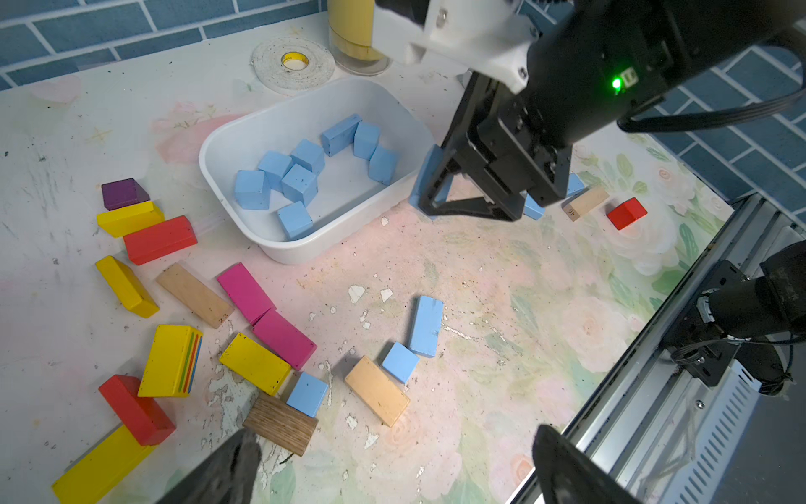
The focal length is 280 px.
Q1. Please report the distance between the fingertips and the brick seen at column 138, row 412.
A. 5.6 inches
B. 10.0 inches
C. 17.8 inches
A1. B

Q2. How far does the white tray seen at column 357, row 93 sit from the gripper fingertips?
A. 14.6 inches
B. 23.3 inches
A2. A

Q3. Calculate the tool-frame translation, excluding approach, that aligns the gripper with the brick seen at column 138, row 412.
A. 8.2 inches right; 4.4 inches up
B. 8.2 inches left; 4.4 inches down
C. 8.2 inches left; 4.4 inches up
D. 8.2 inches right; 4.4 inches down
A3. B

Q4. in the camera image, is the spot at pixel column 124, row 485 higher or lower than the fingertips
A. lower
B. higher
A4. A

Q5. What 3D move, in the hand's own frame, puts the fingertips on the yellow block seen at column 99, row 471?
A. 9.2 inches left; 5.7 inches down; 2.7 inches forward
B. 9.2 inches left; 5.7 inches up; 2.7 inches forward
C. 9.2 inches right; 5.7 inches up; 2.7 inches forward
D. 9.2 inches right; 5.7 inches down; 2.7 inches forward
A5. A

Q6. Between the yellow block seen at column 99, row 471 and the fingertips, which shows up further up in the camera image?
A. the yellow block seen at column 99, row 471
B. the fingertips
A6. B

